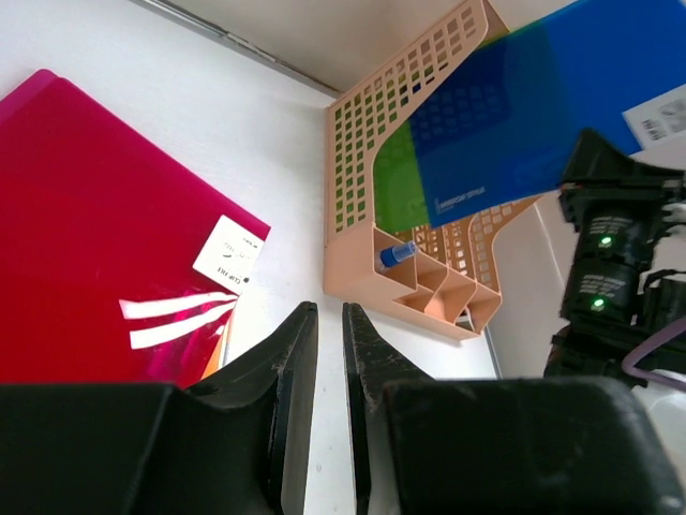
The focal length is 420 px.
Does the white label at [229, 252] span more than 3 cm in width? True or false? True
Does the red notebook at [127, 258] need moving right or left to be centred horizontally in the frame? Right
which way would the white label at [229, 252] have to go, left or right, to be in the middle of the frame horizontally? Right
